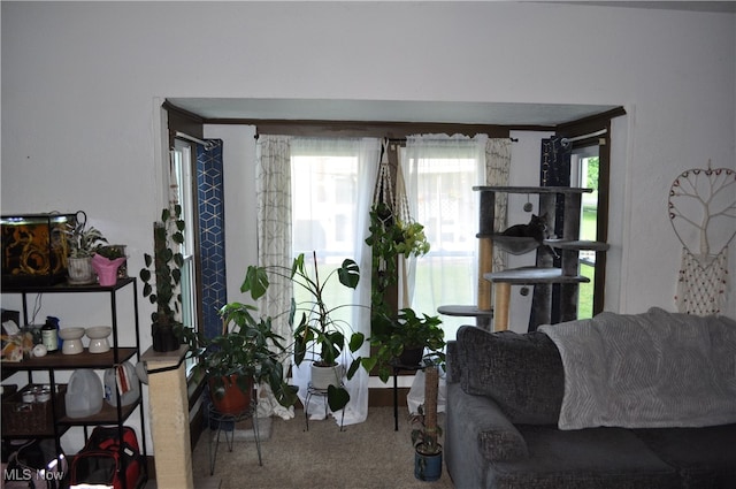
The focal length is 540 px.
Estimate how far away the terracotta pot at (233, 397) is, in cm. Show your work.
Endpoints: (209, 392), (253, 392)
Actual span ~ 27.0 cm
Span in the image = 253 - 209 = 44 px
Depth = focal length * actual span / span in the image = 540 * 27.0 / 44 = 331.4 cm
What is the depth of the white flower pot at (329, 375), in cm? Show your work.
Endpoints: (310, 376), (344, 376)
Actual span ~ 22.5 cm
Span in the image = 344 - 310 = 34 px
Depth = focal length * actual span / span in the image = 540 * 22.5 / 34 = 357.4 cm
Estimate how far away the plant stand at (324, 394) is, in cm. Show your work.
Endpoints: (308, 382), (308, 430)
Actual span ~ 33.3 cm
Span in the image = 430 - 382 = 48 px
Depth = focal length * actual span / span in the image = 540 * 33.3 / 48 = 374.6 cm
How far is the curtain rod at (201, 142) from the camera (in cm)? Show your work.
Endpoints: (175, 135), (220, 144)
Actual span ~ 29.9 cm
Span in the image = sqrt((220 - 175)**2 + (144 - 135)**2) = 46 px
Depth = focal length * actual span / span in the image = 540 * 29.9 / 46 = 351.0 cm
